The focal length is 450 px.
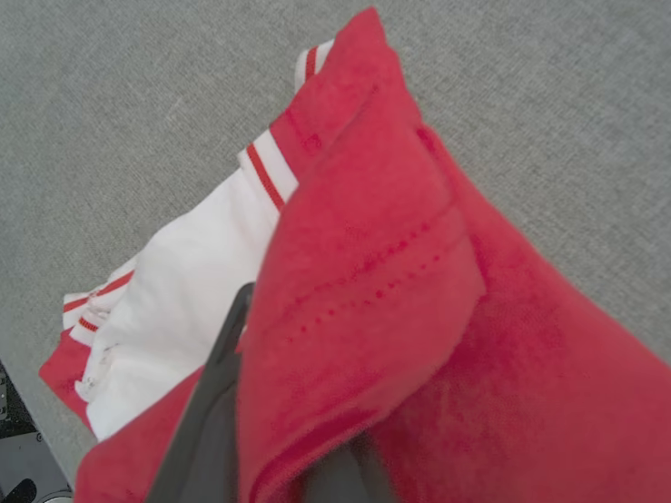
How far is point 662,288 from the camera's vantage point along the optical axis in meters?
0.148

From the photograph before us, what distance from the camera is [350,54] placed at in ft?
0.472

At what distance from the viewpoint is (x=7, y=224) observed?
0.710 feet

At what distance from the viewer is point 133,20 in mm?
212

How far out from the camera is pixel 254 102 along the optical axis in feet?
0.614

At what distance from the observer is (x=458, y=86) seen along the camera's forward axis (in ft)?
0.562

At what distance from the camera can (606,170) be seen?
0.157 m

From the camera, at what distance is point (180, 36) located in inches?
8.00

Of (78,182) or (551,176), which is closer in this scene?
(551,176)

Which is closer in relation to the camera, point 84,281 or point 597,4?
point 597,4

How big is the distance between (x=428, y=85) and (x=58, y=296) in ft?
0.626

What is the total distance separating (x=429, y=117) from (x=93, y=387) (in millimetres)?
165

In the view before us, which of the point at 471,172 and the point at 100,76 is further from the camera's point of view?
the point at 100,76

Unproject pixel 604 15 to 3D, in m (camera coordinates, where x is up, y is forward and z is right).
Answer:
(0.081, 0.168, 0.092)

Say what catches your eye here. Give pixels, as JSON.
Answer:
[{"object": "red cloth", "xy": [392, 274]}]

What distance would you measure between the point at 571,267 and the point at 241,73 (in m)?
0.145

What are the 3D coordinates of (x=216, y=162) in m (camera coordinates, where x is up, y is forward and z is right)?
(0.038, 0.186, -0.051)

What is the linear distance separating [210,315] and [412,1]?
145mm
